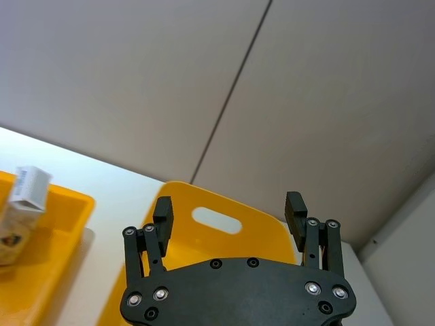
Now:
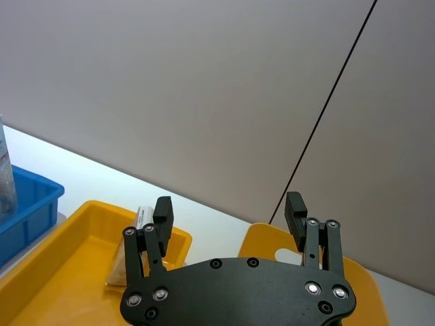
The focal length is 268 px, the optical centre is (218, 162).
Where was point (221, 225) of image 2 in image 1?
[137, 186]
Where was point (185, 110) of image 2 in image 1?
[88, 50]
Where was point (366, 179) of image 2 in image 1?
[286, 135]
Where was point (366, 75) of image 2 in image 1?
[290, 21]
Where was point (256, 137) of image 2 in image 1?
[175, 87]
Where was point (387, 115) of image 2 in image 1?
[307, 67]
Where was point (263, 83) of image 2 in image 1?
[180, 21]
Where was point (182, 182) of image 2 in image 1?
[91, 139]
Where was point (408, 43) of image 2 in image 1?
out of view
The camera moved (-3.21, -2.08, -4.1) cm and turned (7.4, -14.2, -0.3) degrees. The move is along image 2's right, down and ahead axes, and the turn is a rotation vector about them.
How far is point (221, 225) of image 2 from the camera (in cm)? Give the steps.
Match in image 1: (137, 186)
Lens distortion: small
With the camera's turn undone = (137, 186) rotated by (-7.4, 14.2, 0.3) degrees = (205, 220)
Parallax in x = 205 - 221 = -16 px
Pixels from centre = 205 - 218 = -13 px
Depth = (focal length * move right - pixels from centre * move ahead) / parallax = (268 * (-3.21) - (-13) * (-4.1)) / (-16) = (-860.28 - 53.3) / (-16) = -913.58 / (-16) = 57.1 cm
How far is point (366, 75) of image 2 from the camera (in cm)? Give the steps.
Match in image 1: (290, 21)
Lens distortion: small
With the camera's turn undone = (290, 21) rotated by (-7.4, 14.2, 0.3) degrees = (362, 52)
Parallax in y = 52 - 75 = -23 px
Pixels from centre = 52 - 162 = -110 px
Depth = (focal length * move down - pixels from centre * move ahead) / parallax = (268 * (-2.08) - (-110) * (-4.1)) / (-23) = (-557.44 - 451) / (-23) = -1008.44 / (-23) = 43.8 cm
